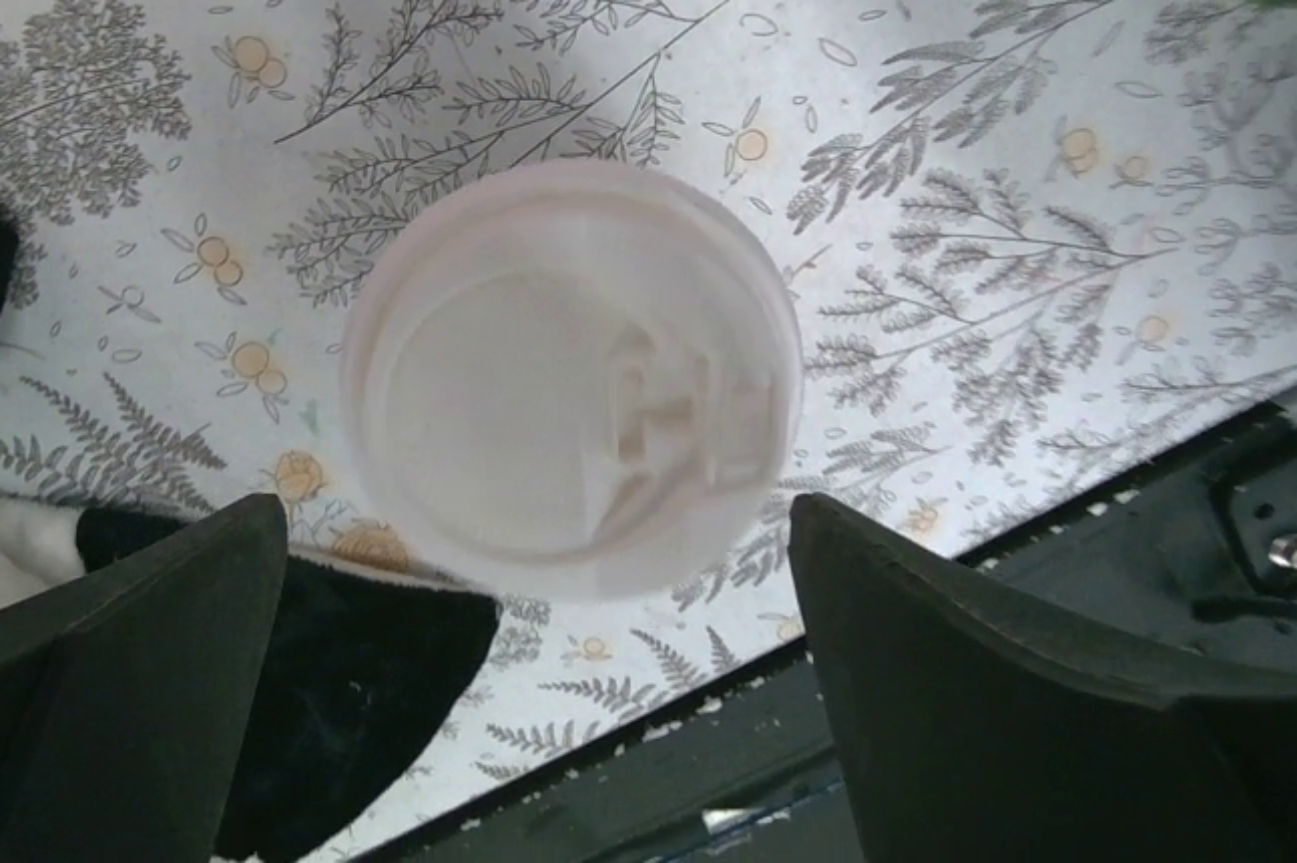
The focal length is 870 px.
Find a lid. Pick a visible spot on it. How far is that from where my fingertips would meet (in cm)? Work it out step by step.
Where the fingertips would meet: at (541, 501), depth ≈ 14.9 cm
Lid: at (571, 334), depth ≈ 15.4 cm
Forward = object depth − fingertip depth = 15.4 − 14.9 = 0.5 cm
Right of the fingertips ≈ 0.5 cm
Down from the fingertips ≈ -2.9 cm
Distance = √(forward² + right² + down²) = √(0.5² + 0.5² + (-2.9)²) = 3.0 cm
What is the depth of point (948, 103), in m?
0.255
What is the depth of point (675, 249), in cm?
15.1
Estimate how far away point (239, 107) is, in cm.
25.5
